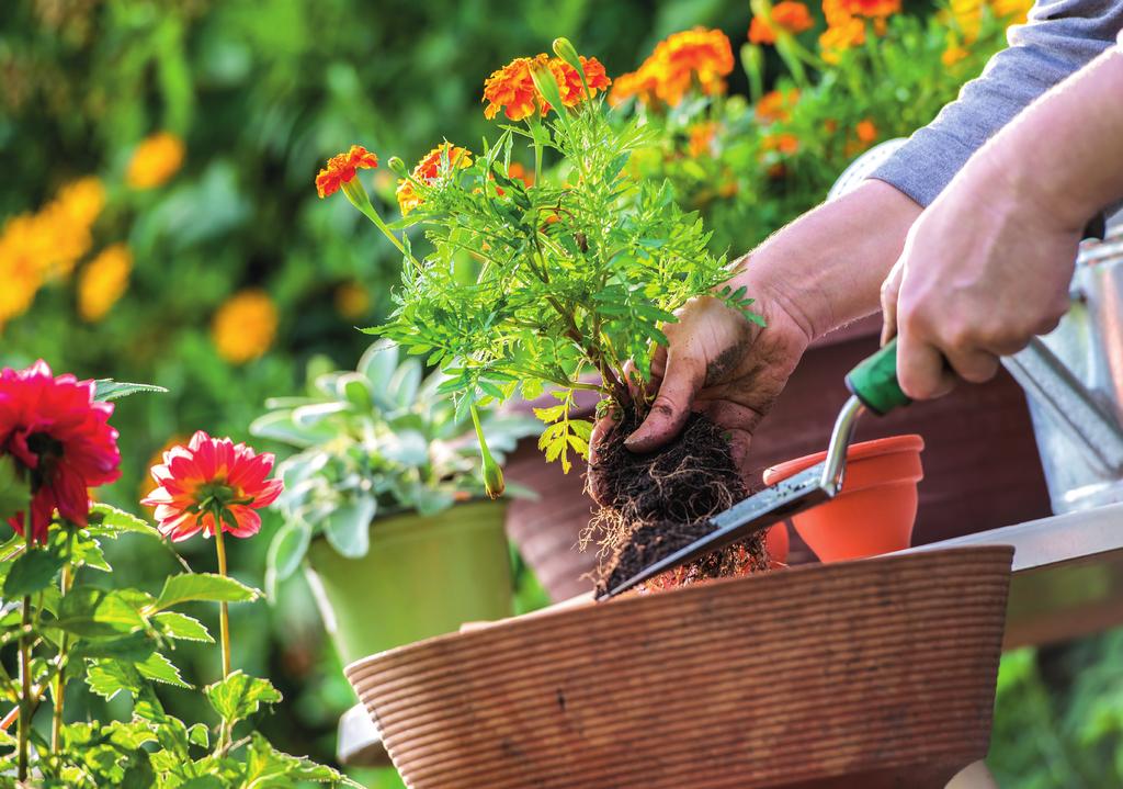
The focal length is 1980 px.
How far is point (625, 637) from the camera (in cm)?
97.7
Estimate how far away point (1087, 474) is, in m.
1.398
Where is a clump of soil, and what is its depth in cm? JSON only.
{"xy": [667, 506], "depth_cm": 122.1}
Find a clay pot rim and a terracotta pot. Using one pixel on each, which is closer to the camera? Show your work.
Clay pot rim: pixel (658, 598), depth ≈ 97.4 cm
Terracotta pot: pixel (862, 500), depth ≈ 126.3 cm
Comparison: 97.4 < 126.3
Closer: clay pot rim
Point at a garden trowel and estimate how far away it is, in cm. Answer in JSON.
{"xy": [801, 485], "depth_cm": 108.4}
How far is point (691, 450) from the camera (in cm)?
123.3
